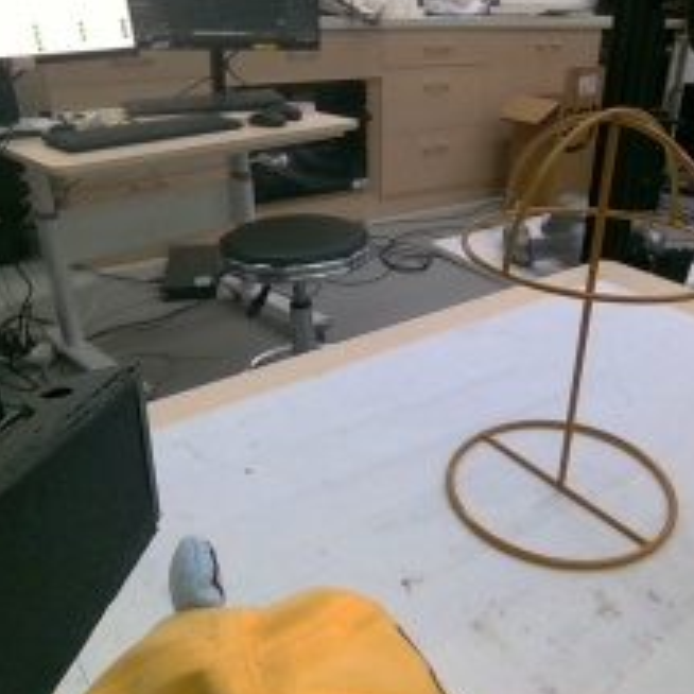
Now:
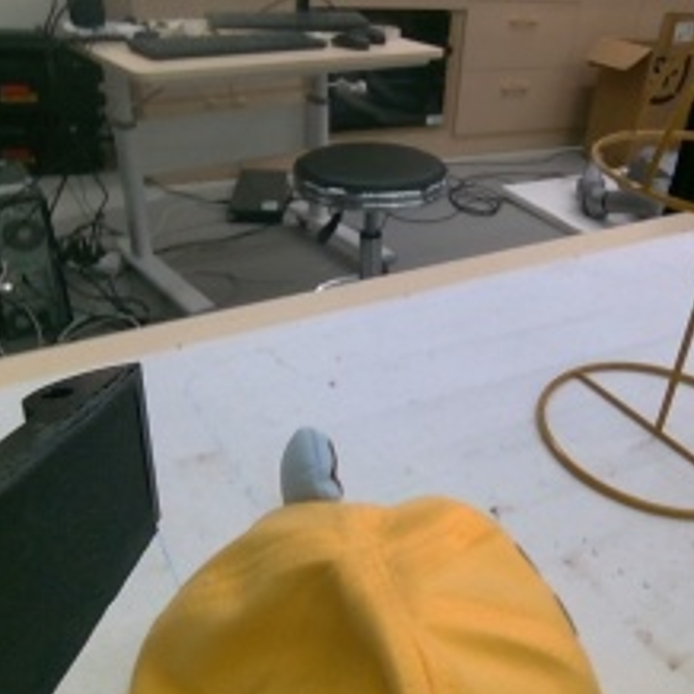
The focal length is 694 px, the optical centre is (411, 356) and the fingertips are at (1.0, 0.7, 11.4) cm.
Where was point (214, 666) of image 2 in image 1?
out of view
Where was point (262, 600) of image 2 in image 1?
out of view
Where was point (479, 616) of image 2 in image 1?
out of view
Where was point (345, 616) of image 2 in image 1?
out of view
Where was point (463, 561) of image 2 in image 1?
[342, 649]
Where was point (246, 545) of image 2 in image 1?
[130, 661]
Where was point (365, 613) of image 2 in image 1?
out of view
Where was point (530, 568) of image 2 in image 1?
[409, 647]
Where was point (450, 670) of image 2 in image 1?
out of view
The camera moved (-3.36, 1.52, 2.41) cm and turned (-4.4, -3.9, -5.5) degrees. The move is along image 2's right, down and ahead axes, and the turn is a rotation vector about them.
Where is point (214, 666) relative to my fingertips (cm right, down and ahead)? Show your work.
Same point in image 1: out of view, so can't triangulate
Depth by eye ≈ 20.7 cm
Right of the camera = (x − centre x) × depth ÷ focal length = (214 − 411) × 20.7 ÷ 694 = -5.9 cm
Down from the camera = (y − centre y) × depth ÷ focal length = (666 − 356) × 20.7 ÷ 694 = 9.2 cm
Offset = (right, down, depth) − fingertips = (-5.9, 9.2, 20.7) − (1.0, 0.7, 11.4) = (-6.9, 8.5, 9.3) cm
Between the fingers? no
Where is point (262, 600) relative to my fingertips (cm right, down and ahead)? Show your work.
Same point in image 1: out of view, so can't triangulate
Depth by eye ≈ 20.1 cm
Right of the camera = (x − centre x) × depth ÷ focal length = (262 − 411) × 20.1 ÷ 694 = -4.3 cm
Down from the camera = (y − centre y) × depth ÷ focal length = (600 − 356) × 20.1 ÷ 694 = 7.1 cm
Offset = (right, down, depth) − fingertips = (-4.3, 7.1, 20.1) − (1.0, 0.7, 11.4) = (-5.3, 6.4, 8.7) cm
Between the fingers? no
